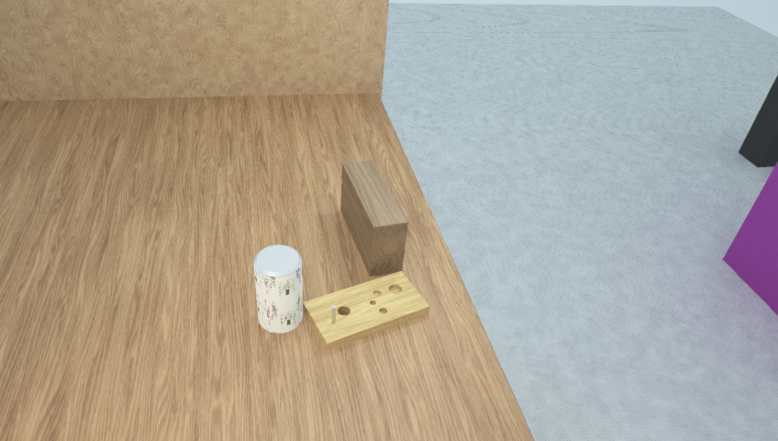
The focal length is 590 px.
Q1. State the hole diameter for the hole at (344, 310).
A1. 20 mm

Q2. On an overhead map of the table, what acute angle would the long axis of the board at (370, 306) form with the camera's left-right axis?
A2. 29 degrees

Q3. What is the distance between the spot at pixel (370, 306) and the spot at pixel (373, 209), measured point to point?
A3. 157 mm

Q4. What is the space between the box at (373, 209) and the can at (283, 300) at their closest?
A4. 135 mm

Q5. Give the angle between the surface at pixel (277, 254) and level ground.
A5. 0 degrees

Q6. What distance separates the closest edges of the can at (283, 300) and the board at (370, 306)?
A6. 4 mm

